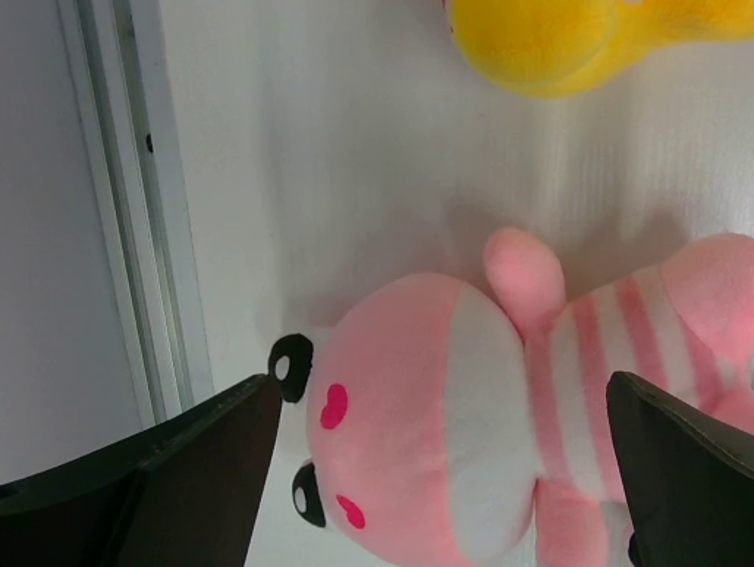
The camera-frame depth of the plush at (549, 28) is 14.2 cm.
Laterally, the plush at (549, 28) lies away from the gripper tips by 2.6 cm to the right.
